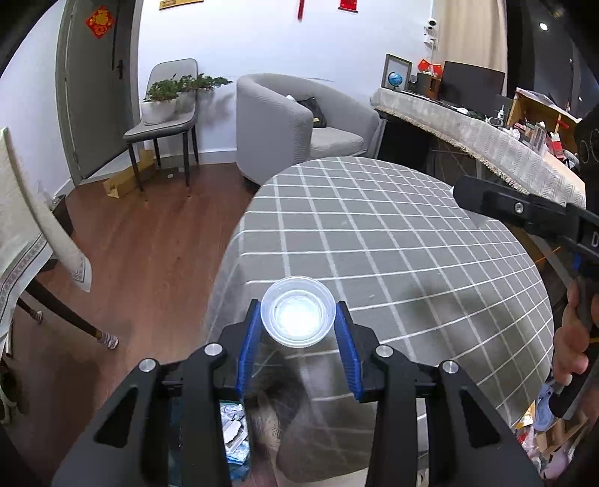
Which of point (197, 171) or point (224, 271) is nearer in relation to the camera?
point (224, 271)

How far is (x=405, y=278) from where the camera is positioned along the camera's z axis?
20.0cm

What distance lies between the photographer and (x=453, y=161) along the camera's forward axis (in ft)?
4.22

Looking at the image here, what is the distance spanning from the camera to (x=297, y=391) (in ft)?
0.45

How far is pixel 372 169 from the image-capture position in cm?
39.5

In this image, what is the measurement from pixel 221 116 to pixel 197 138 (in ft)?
0.79

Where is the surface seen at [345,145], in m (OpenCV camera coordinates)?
(0.247, -0.525, 1.079)

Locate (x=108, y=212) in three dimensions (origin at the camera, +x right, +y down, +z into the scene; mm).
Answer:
(-1162, -218, 1046)

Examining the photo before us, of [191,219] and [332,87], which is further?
[332,87]

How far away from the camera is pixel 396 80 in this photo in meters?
1.24

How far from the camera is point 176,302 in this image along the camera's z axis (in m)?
0.72

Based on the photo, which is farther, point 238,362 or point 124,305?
point 124,305

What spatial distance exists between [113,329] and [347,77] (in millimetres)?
1946

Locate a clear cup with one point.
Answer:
(298,309)

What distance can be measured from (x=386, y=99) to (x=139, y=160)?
1.89 meters

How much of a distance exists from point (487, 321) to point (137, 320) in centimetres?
90.3

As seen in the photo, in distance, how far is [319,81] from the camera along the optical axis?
1.29 meters

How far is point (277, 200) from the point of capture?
0.899ft
